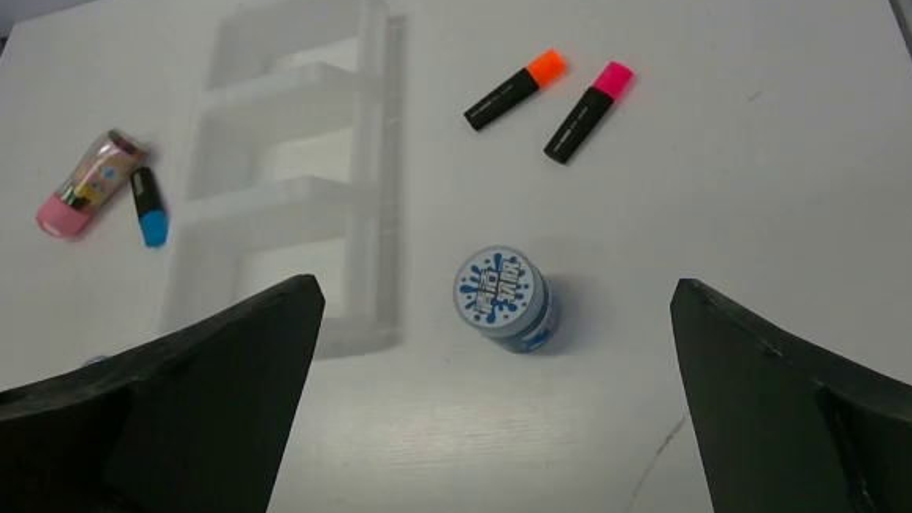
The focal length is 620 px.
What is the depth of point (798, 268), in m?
0.45
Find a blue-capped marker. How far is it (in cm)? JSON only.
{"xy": [151, 213], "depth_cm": 64.7}
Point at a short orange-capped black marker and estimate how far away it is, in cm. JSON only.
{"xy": [546, 68], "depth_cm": 57.7}
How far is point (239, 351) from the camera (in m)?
0.11
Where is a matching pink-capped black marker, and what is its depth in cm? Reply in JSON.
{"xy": [606, 90], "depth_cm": 54.6}
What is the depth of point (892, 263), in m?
0.44
